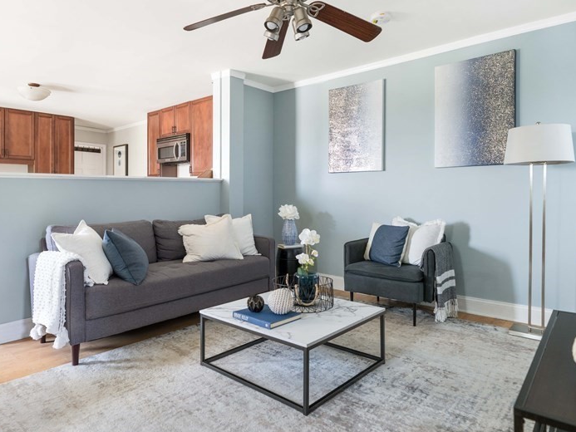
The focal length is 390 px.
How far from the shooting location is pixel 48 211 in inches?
119

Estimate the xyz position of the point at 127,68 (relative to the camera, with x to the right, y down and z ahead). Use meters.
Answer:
(-1.81, -1.66, 4.14)

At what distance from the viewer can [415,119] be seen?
13.4ft

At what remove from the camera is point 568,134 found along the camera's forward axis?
3.02 metres

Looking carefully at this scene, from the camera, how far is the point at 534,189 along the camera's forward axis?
139 inches

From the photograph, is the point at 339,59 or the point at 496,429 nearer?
the point at 496,429

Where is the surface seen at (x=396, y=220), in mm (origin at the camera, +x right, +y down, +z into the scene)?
(1053, 31, 4081)

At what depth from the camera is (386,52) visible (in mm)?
3964

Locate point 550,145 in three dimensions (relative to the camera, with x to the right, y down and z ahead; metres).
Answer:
(1.82, -0.51, 2.98)

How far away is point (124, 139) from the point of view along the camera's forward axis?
7.56 metres

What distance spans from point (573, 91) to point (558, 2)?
71 centimetres

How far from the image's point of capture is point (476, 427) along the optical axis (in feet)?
6.71

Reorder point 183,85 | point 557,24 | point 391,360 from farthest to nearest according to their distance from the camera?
point 183,85 → point 557,24 → point 391,360

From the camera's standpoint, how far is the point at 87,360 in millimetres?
2543

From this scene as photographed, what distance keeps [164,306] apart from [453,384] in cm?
195

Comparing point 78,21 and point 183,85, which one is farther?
point 183,85

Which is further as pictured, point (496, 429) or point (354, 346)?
point (354, 346)

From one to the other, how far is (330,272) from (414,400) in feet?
8.52

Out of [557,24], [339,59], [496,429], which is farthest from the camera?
[339,59]

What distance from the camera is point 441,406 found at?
222cm

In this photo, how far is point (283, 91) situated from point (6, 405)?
4.32 m

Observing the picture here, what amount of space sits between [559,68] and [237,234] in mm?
3035

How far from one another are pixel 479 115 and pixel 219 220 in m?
2.55
